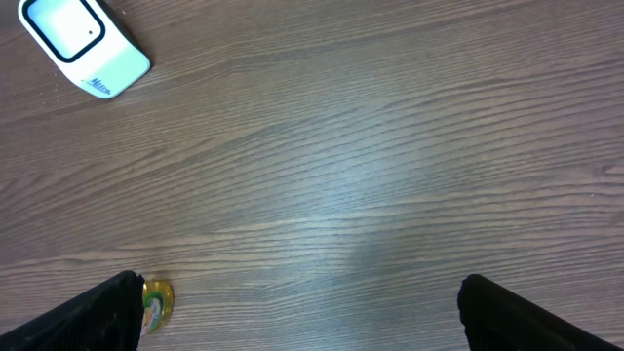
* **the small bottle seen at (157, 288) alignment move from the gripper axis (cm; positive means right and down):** [-18.4, 21.1]
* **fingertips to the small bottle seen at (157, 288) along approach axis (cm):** 21.4
